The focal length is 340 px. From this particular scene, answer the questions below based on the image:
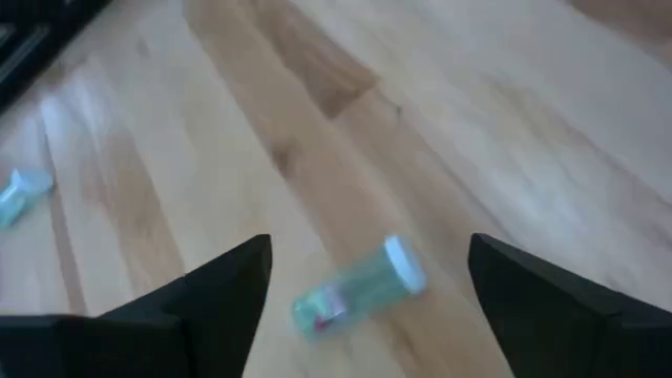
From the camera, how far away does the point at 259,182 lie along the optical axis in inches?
8.40

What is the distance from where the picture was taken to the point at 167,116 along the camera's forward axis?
0.856 ft

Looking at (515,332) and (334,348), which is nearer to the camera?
(515,332)

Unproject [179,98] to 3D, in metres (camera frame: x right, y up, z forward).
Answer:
(-0.125, 0.072, 0.261)

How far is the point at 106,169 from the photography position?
27.4 centimetres

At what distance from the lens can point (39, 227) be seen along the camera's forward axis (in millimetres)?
288

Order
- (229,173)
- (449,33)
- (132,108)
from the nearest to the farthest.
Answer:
(449,33) < (229,173) < (132,108)

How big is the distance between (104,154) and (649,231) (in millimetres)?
354

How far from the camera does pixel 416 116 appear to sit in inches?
7.29

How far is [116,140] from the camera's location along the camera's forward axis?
278 millimetres

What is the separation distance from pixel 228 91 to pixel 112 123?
12.1 cm

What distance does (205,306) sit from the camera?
0.211 ft

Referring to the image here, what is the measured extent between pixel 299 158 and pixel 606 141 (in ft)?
0.504

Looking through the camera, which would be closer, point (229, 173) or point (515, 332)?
point (515, 332)

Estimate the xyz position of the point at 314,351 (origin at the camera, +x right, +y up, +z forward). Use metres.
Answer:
(-0.013, -0.083, 0.175)

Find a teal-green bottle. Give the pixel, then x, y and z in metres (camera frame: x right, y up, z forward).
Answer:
(357, 289), at (0.008, -0.046, 0.160)

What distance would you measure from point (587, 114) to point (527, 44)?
47 mm

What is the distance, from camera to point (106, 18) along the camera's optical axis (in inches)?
12.98
